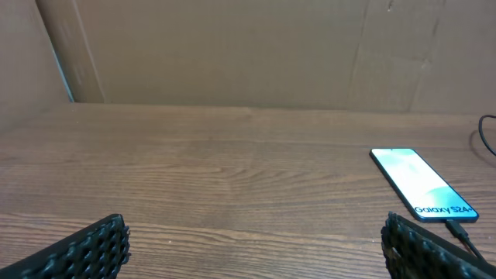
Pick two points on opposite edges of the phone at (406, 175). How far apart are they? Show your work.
Real size ≈ 15.0 cm
Opposite edges: (380, 149), (450, 219)
Size in the image = √((450 − 380)² + (219 − 149)²) = 99 px
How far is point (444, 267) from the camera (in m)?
0.066
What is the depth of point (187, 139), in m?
0.491
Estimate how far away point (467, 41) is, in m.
0.508
